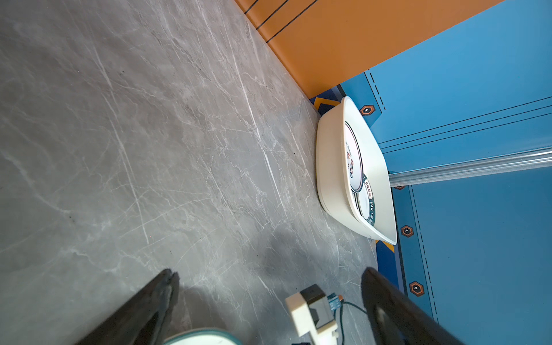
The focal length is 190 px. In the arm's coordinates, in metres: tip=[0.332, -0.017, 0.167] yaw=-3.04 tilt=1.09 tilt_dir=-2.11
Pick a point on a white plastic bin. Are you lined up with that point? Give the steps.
White plastic bin: pixel (328, 167)
Going straight down, the gripper lands at: (149, 260)
Error right in the image ≈ 0.336 m
Error up in the image ≈ 0.166 m
Image right, in the arm's axes = (cos(yaw), sin(yaw)) = (cos(-3.04), sin(-3.04)) = (-0.995, -0.101)
Image up, in the arm's axes = (-sin(yaw), cos(yaw)) = (0.101, -0.995)
Move = error right × image right + error up × image up = 0.336 × (-0.995, -0.101) + 0.166 × (0.101, -0.995) = (-0.318, -0.199) m
New position = tip + move = (0.332, -0.017) + (-0.318, -0.199) = (0.014, -0.216) m
Distance to move = √((-0.318)² + (-0.199)²) = 0.375 m
Lined up (within 0.02 m)? 0.375 ≥ 0.02, so no
